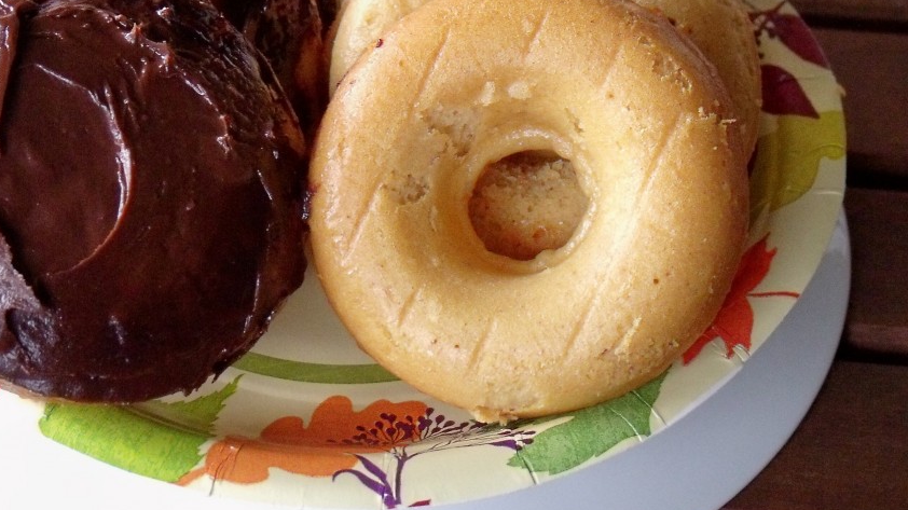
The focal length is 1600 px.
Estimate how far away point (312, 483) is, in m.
0.287
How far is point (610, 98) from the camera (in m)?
0.296
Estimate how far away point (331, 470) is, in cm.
28.9
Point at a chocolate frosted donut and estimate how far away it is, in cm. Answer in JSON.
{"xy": [90, 185], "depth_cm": 29.2}
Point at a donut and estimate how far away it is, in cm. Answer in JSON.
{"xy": [495, 116], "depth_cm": 30.6}
